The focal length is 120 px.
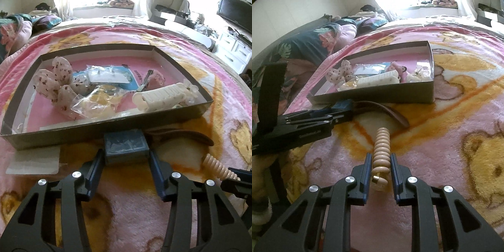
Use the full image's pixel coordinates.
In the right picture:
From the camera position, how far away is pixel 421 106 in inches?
6.86

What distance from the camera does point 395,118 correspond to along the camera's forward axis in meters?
0.158

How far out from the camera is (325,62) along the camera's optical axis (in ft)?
1.708

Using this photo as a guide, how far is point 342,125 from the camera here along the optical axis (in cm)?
20.3

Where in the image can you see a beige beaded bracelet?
(380, 149)

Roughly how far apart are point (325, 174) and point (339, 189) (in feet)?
0.357

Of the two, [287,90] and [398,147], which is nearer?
[398,147]

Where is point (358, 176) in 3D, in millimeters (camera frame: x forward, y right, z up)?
(83, -15, -38)

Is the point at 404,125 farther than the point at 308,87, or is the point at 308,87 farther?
the point at 308,87

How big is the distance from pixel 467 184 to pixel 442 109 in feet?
0.363

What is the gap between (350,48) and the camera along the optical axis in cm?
57.6

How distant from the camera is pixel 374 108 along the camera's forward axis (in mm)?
197

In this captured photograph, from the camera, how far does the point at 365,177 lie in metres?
0.081

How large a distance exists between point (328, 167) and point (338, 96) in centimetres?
13.5

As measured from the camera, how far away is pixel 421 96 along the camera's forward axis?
167 millimetres

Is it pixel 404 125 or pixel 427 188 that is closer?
pixel 427 188

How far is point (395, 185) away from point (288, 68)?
2.628 feet

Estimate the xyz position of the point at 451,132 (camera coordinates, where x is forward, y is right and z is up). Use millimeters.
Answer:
(130, 94, -8)
